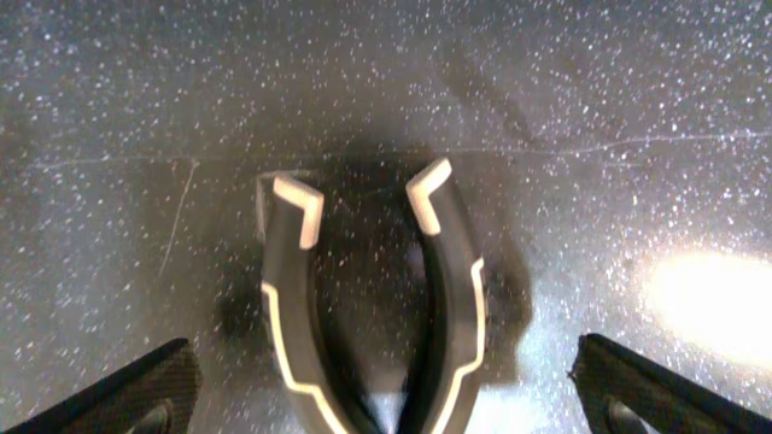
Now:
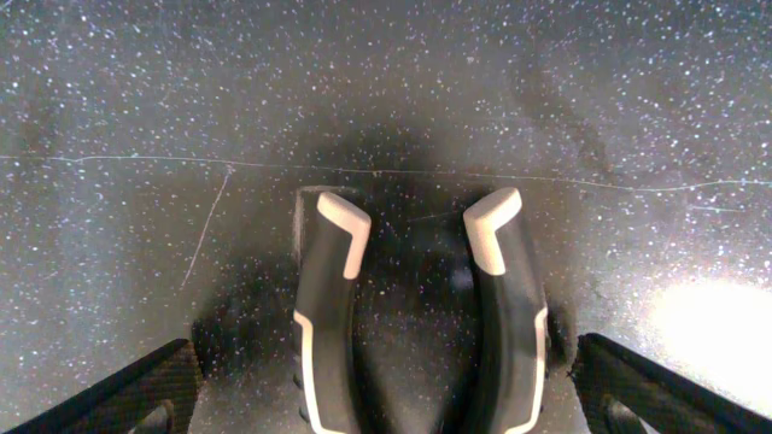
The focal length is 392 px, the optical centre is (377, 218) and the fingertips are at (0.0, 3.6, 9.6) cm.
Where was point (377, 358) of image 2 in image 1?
[342, 322]
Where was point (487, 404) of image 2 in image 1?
[440, 350]
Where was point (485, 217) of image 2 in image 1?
[419, 184]
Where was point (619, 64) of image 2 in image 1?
[531, 43]
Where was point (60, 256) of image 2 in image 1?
[46, 254]
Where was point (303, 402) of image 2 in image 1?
[276, 361]
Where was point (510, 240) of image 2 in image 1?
[443, 202]
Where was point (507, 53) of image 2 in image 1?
[431, 41]
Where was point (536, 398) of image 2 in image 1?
[479, 338]
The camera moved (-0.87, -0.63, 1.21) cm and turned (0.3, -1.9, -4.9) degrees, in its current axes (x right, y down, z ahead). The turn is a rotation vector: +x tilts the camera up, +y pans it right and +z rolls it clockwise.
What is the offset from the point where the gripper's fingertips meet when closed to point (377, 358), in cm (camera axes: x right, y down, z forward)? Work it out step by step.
In image 1: (342, 322)
Lens distortion: small
With the camera's turn undone = (342, 322) rotated by (-0.3, 1.9, 4.9) degrees = (346, 321)
Shift in y = 321 − 358 = -37 px
Pixels from centre = 321 − 218 = 103 px
Depth = (focal length × move down − pixels from centre × move ahead) / shift = (392 × (-0.63) − 103 × 1.21) / (-37) = (-246.96 − 124.63) / (-37) = -371.59 / (-37) = 10.0 cm
Right of the camera = (x − centre x) × depth / focal length = (377 − 377) × 10.0 / 392 = 0.0 cm
Down from the camera = (y − centre y) × depth / focal length = (358 − 218) × 10.0 / 392 = 3.6 cm
Offset = (right, down, depth) − fingertips = (0.0, 3.6, 10.0) − (0.0, 3.6, 9.6) = (0.0, 0.0, 0.4) cm
Would the fingertips close on that exact spot? yes
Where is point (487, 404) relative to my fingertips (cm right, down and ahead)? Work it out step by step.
In image 1: (440, 350)
Lens distortion: small
With the camera's turn undone = (440, 350) rotated by (-0.3, 1.9, 4.9) degrees = (442, 359)
Shift in x = 442 − 487 = -45 px
Pixels from centre = 442 − 377 = 65 px
Depth = (focal length × move right − pixels from centre × move ahead) / shift = (392 × (-0.87) − 65 × 1.21) / (-45) = (-341.04 − 78.65) / (-45) = -419.69 / (-45) = 9.3 cm
Right of the camera = (x − centre x) × depth / focal length = (487 − 377) × 9.3 / 392 = 2.6 cm
Down from the camera = (y − centre y) × depth / focal length = (404 − 218) × 9.3 / 392 = 4.4 cm
Offset = (right, down, depth) − fingertips = (2.6, 4.4, 9.3) − (0.0, 3.6, 9.6) = (2.6, 0.8, -0.3) cm
Would the fingertips close on that exact spot? maybe
